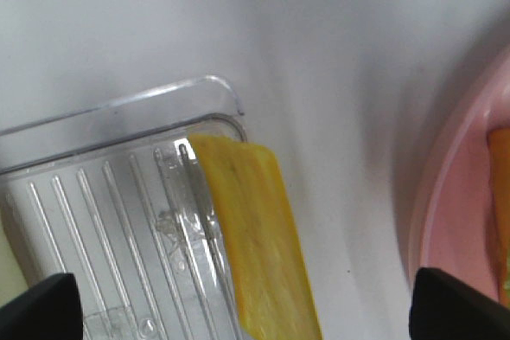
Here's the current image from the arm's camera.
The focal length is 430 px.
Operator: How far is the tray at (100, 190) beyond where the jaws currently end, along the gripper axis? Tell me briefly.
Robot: I'd say 0.068 m.
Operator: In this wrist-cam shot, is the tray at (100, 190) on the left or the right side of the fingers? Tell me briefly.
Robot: The tray at (100, 190)? left.
